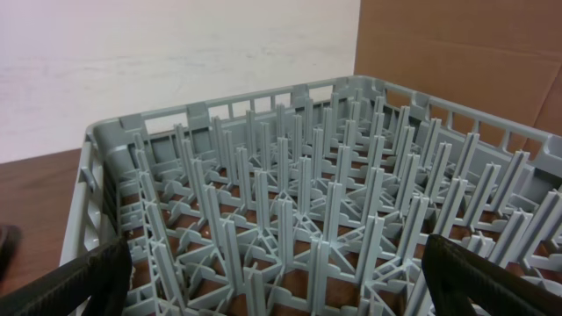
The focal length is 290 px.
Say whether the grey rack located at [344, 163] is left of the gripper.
no
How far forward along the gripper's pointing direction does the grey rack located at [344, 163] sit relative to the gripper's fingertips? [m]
0.243m
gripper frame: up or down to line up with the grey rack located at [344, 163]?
down
